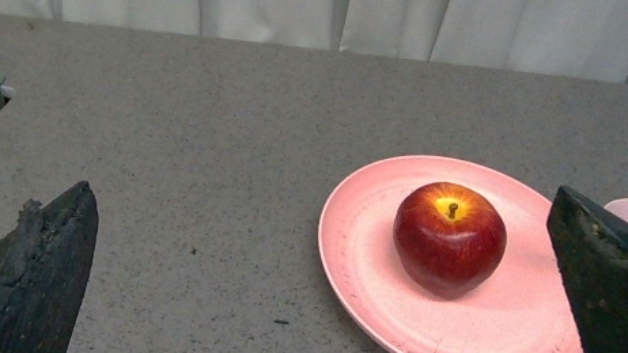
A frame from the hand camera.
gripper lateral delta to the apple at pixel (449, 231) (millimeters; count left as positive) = -119
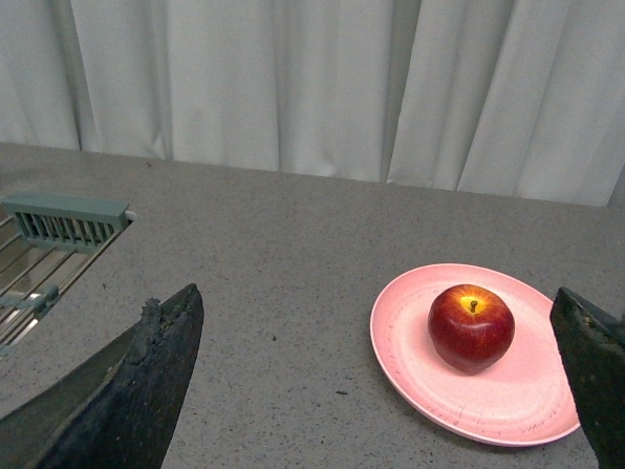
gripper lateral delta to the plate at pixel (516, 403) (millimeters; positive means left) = -163
